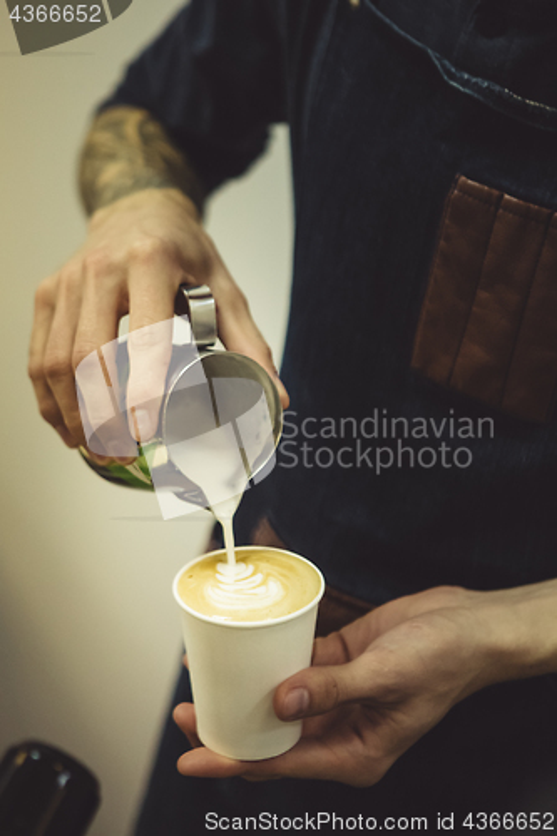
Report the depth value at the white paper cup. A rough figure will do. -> 0.43 m.
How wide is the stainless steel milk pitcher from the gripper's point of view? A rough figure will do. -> 0.09 m.
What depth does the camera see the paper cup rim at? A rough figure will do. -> 0.41 m.
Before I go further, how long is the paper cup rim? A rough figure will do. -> 0.08 m.
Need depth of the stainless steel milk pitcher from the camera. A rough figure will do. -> 0.43 m.
